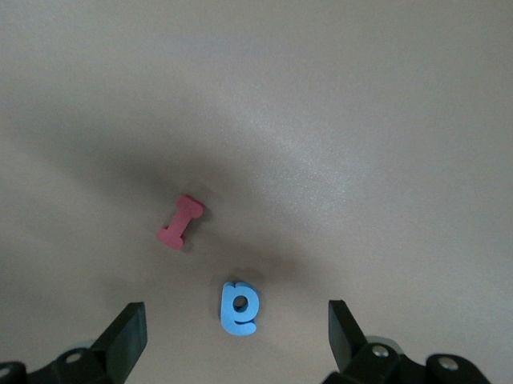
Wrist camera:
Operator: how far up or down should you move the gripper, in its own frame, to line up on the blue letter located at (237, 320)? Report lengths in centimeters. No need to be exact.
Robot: Down: 2 centimeters
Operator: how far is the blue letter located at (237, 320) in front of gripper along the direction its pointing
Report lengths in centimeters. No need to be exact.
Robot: Roughly 3 centimeters
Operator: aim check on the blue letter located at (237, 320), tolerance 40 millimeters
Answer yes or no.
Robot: Yes
